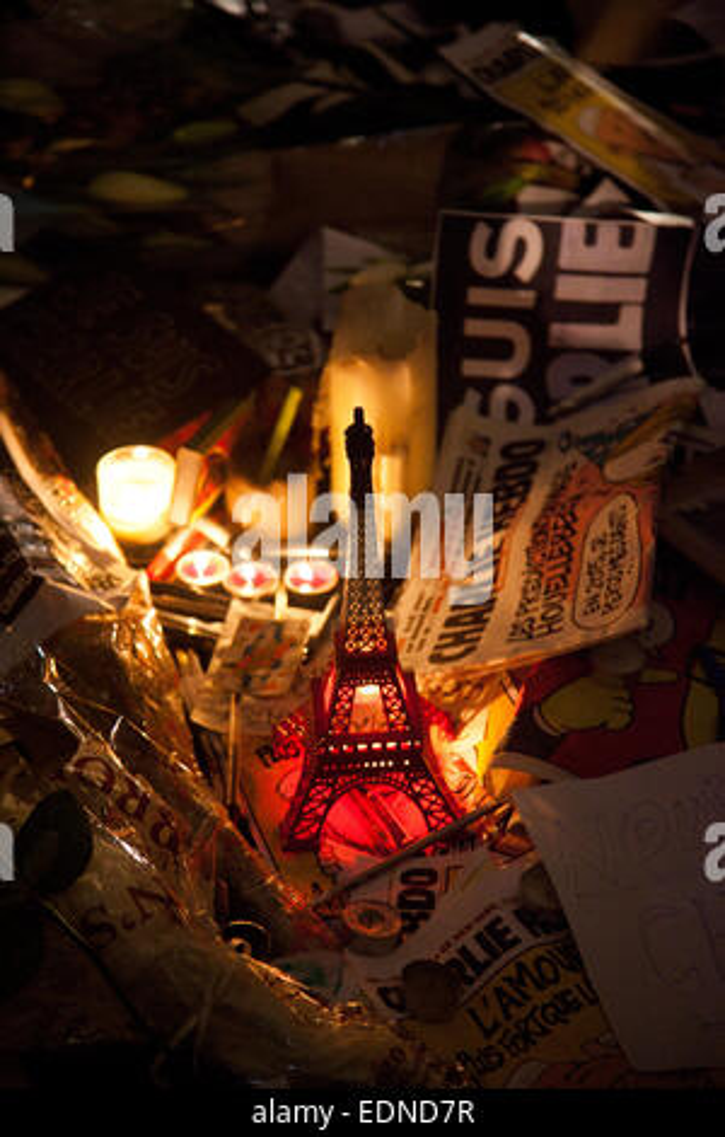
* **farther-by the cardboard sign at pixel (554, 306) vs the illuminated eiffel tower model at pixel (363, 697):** 0.22 m
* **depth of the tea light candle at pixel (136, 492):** 1.35 m
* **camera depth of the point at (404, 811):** 1.17 m
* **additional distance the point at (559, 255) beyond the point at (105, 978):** 0.42 m
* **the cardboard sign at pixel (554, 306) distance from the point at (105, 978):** 0.65 m
